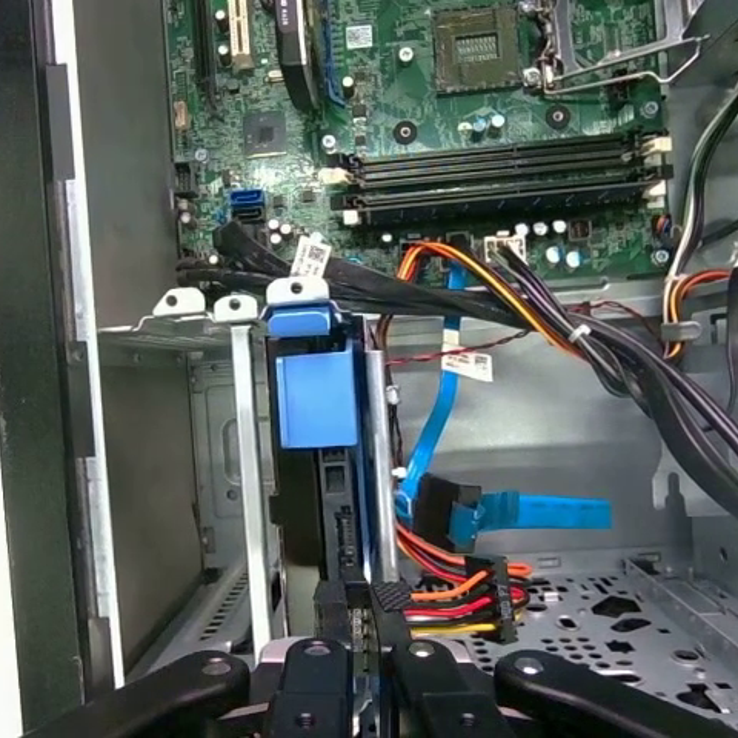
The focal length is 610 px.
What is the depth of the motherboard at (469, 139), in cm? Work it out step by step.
True span ≈ 23.7 cm
Edge pixels: (176, 139), (666, 139)
Span in the image = 666 − 176 = 490 px
Distance = focal length × true span / span in the image = 610 × 23.7 / 490 = 29.5 cm
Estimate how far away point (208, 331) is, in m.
0.20
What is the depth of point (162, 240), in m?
0.28
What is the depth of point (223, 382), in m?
0.33
